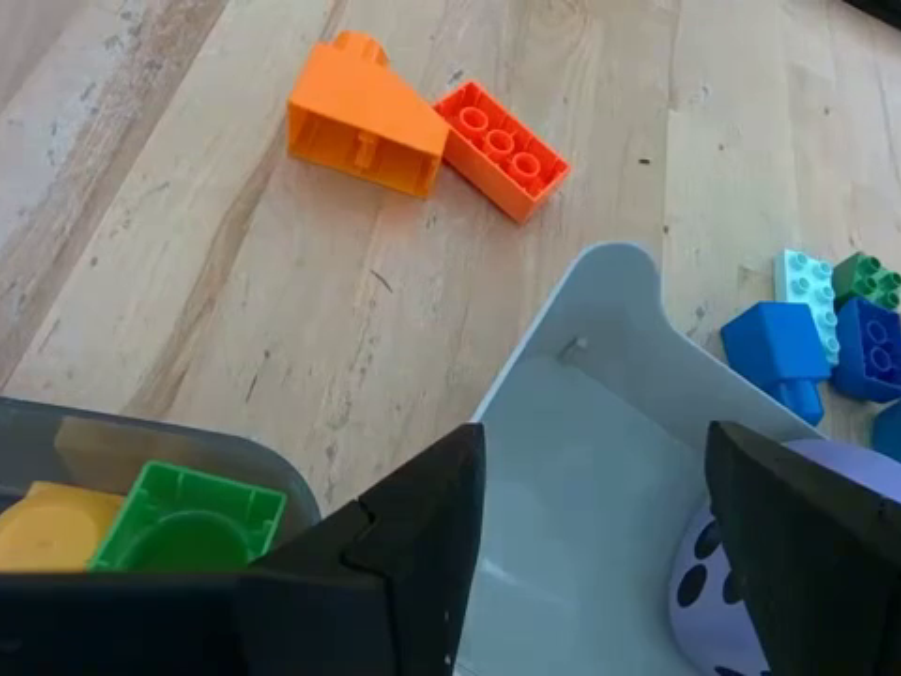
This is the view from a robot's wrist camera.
Turning the picture 90 degrees clockwise into portrait, which half would hold the blue brick seen at (x=768, y=337), the bottom or top? Format: JSON
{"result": "bottom"}

A puck slides from the blue brick seen at (x=768, y=337) horizontally toward the left border of the image. Will it go over the image's central vertical line? Format: JSON
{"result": "yes"}

